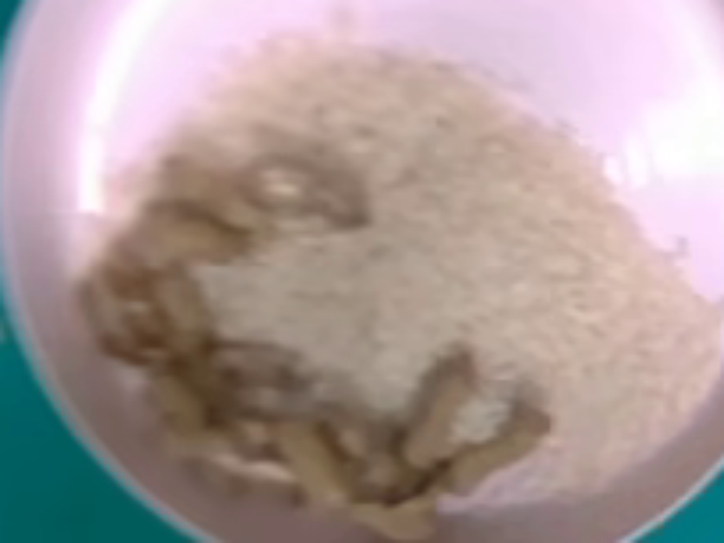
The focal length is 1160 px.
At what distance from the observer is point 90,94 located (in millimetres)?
286

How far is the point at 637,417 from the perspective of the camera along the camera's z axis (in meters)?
0.28

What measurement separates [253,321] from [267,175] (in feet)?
0.11

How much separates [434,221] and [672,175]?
2.30 inches

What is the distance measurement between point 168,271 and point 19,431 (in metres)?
0.06

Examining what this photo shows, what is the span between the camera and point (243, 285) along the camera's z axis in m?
0.28

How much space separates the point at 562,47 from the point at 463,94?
26 mm

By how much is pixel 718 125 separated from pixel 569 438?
3.32 inches

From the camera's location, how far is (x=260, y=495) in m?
0.28

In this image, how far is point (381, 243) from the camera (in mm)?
275

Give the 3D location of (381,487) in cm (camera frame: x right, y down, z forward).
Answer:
(0.5, 5.0, 27.4)

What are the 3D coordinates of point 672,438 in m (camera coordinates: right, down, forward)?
(0.075, 0.041, 0.273)

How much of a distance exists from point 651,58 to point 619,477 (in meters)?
0.10

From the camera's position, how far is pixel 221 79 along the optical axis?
0.934 feet

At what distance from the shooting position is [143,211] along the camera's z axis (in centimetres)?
28.6

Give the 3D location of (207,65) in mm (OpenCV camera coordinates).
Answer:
(-33, -47, 285)

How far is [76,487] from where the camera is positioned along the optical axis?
303mm

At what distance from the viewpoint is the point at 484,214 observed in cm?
27.3
